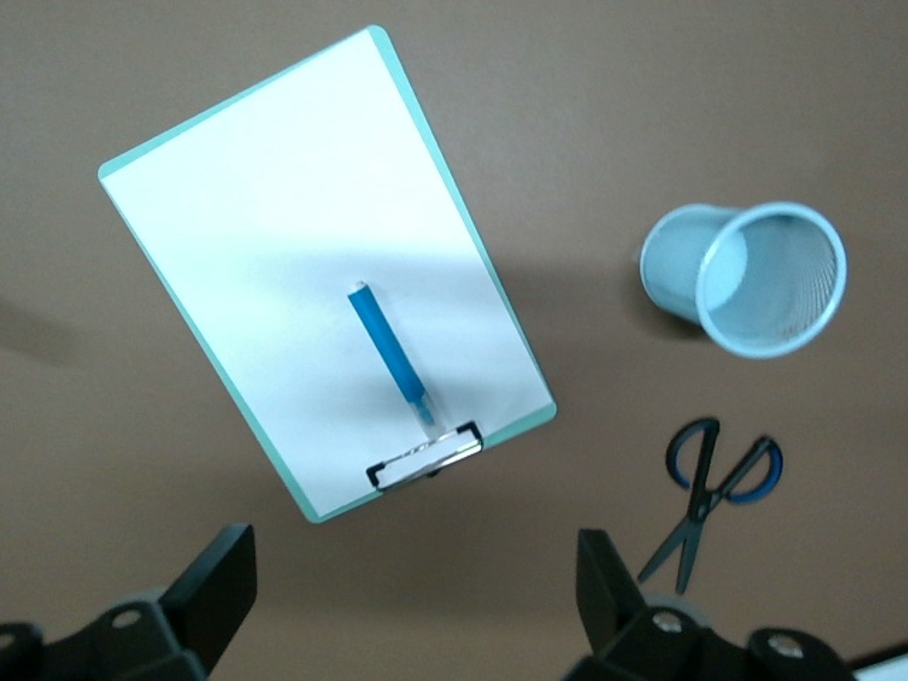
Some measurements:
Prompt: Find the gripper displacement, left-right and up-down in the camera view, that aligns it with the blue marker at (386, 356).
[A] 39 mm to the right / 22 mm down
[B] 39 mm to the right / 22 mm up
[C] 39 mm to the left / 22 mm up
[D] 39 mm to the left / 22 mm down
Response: C

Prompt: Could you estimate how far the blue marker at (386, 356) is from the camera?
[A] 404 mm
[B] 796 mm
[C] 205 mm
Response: A

